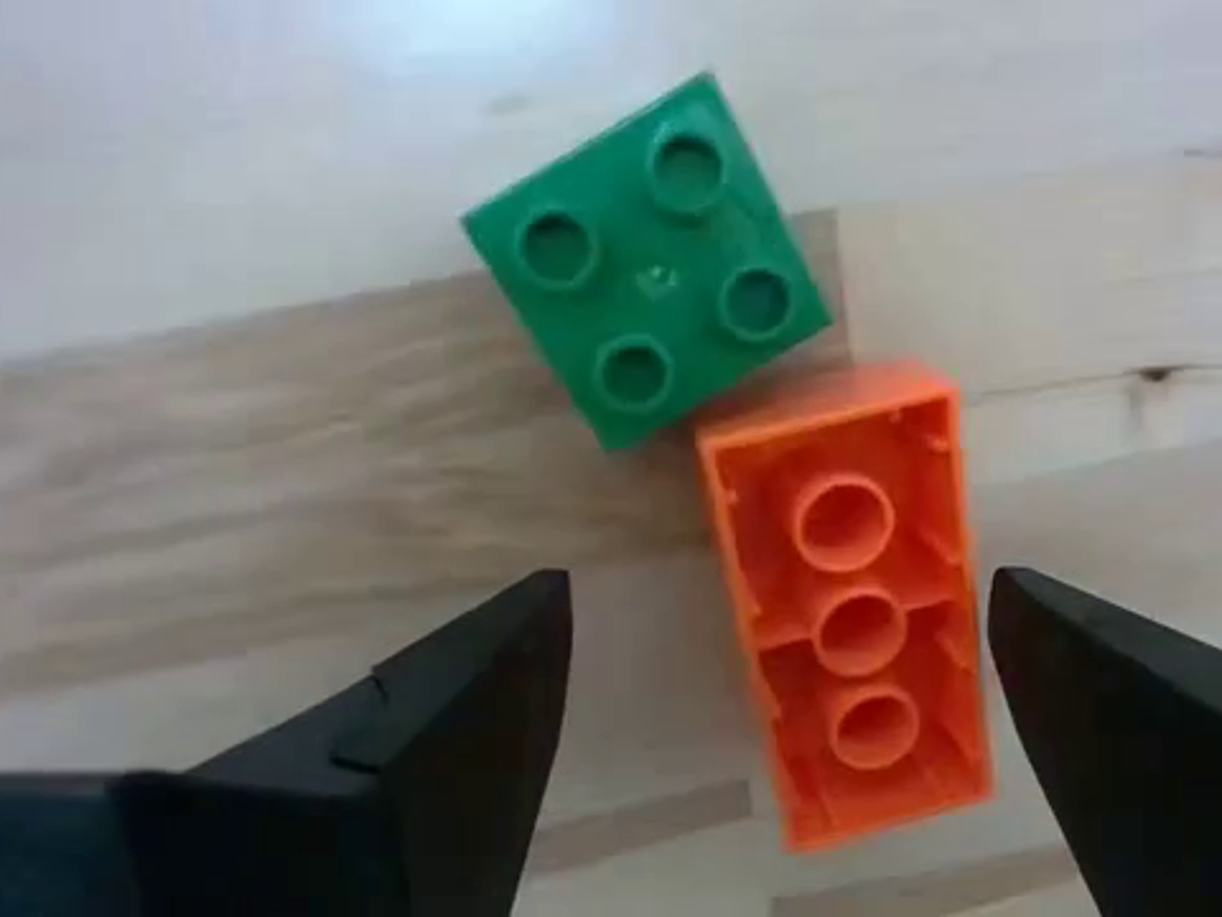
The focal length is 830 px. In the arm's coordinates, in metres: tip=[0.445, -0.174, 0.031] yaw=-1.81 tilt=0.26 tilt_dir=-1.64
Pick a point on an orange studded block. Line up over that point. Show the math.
Orange studded block: at (833, 469)
Going straight down, the gripper lands at: (777, 607)
Gap right in the picture ≈ 0.008 m
Gap up in the picture ≈ 0.017 m
Picture right, in the arm's axes = (cos(yaw), sin(yaw)) = (cos(-1.81), sin(-1.81)) = (-0.237, -0.972)
Picture up, in the arm's axes = (-sin(yaw), cos(yaw)) = (0.972, -0.237)
Move = gap right * picture right + gap up * picture up = 0.008 * (-0.237, -0.972) + 0.017 * (0.972, -0.237) = (0.015, -0.012) m
Goal = tip + move = (0.445, -0.174) + (0.015, -0.012) = (0.460, -0.186) m
Distance to move = sqrt(0.015^2 + (-0.012)^2) = 0.019 m
Lined up already (within 0.02 m)? 0.019 < 0.02, so yes
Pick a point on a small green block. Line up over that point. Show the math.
Small green block: at (635, 245)
Going straight down, the gripper lands at: (777, 607)
Gap right in the picture ≈ -0.019 m
Gap up in the picture ≈ 0.047 m
Picture right, in the arm's axes = (cos(yaw), sin(yaw)) = (cos(-1.81), sin(-1.81)) = (-0.237, -0.972)
Picture up, in the arm's axes = (-sin(yaw), cos(yaw)) = (0.972, -0.237)
Move = gap right * picture right + gap up * picture up = -0.019 * (-0.237, -0.972) + 0.047 * (0.972, -0.237) = (0.050, 0.007) m
Goal = tip + move = (0.445, -0.174) + (0.050, 0.007) = (0.495, -0.167) m
Distance to move = sqrt(0.050^2 + 0.007^2) = 0.050 m
Lined up already (within 0.02 m)? 0.050 >= 0.02, so no
